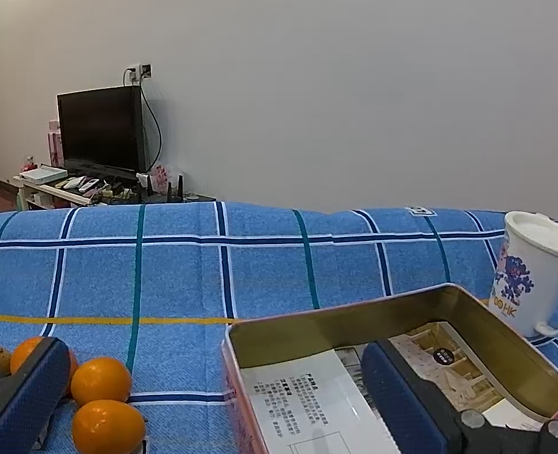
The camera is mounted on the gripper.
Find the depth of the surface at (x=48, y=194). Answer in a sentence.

The camera is 71.0 inches from the surface at (x=48, y=194).

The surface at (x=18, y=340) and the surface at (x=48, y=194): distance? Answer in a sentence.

The distance is about 78.3 inches.

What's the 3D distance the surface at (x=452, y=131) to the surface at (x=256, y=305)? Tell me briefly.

roughly 42.3 inches

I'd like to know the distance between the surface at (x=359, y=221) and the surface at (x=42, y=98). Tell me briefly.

Straight line: 109.5 inches.

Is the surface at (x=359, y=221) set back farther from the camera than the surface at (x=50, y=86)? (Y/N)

N

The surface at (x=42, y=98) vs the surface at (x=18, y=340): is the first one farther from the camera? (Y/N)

Y

